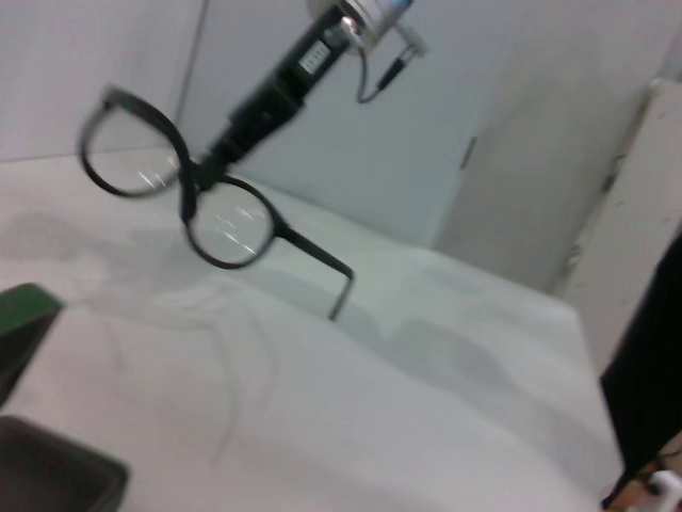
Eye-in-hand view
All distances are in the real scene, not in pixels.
| point column 174, row 79 ↔ point column 107, row 136 distance | 13.8 cm. |
| true distance point column 69, row 171 to point column 469, row 40 | 46.9 cm. |
| closer: point column 174, row 79 or point column 69, row 171 | Point column 69, row 171. |
